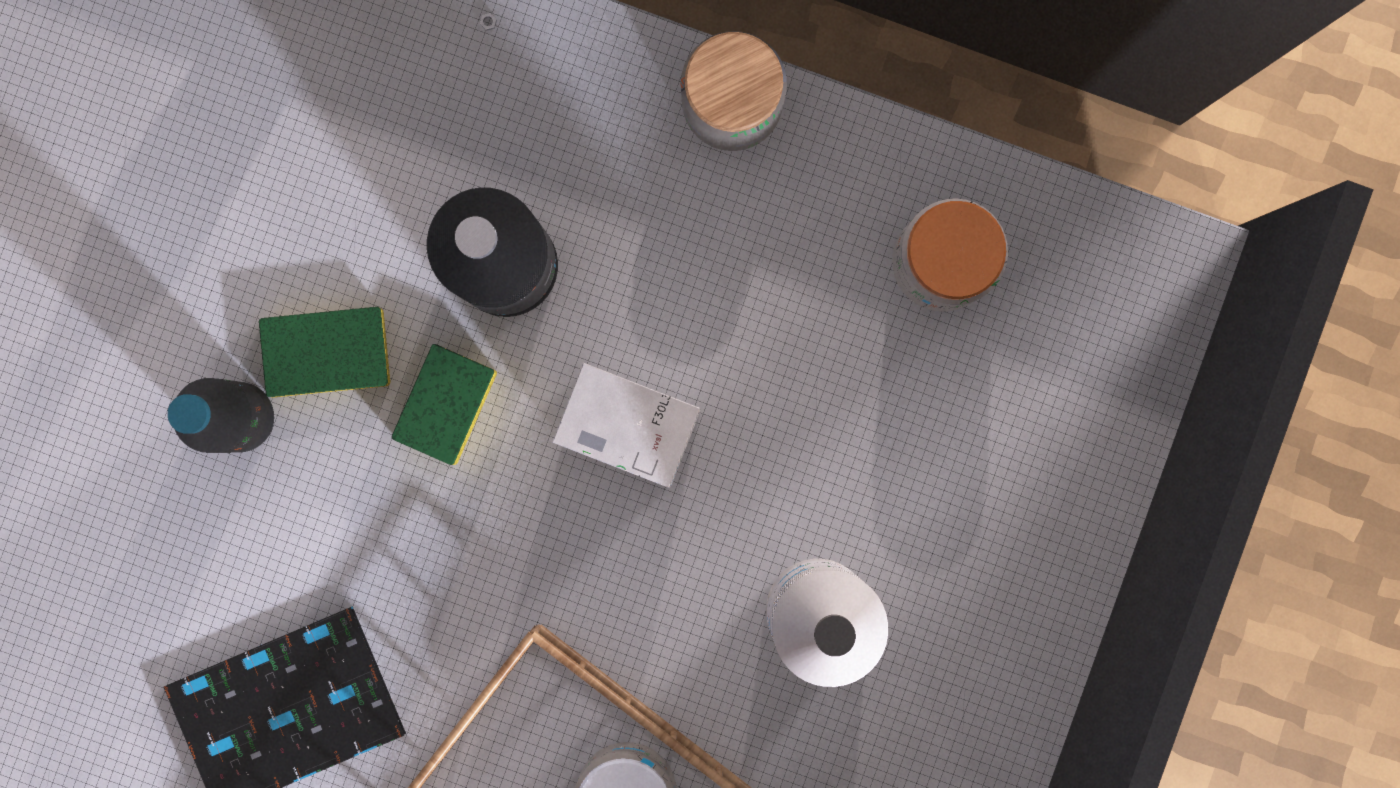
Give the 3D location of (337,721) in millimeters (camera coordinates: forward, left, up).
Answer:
(2275, 305, -275)

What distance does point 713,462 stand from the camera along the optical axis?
90.32 inches

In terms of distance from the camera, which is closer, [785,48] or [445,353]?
[445,353]

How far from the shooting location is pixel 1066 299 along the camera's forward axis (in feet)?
7.534

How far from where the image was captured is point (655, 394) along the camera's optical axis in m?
2.130

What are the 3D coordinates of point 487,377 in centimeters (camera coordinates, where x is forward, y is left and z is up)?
(225.8, 17.7, 1.4)

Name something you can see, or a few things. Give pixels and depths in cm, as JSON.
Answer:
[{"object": "box", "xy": [626, 425], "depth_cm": 213.0}, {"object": "sponge", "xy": [324, 352], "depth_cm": 227.1}]

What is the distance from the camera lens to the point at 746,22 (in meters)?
3.153

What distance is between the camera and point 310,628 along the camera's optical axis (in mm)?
2277

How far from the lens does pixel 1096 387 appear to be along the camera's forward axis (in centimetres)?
229.5

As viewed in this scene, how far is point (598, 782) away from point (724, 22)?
4.041 ft

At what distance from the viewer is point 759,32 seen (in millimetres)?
3152

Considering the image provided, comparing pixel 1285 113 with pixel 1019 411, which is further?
pixel 1285 113

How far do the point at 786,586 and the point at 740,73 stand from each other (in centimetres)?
41.4

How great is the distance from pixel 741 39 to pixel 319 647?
0.619m

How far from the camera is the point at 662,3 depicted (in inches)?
124.14

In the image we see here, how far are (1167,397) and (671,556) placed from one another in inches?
17.39

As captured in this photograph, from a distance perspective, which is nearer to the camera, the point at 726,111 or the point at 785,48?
the point at 726,111
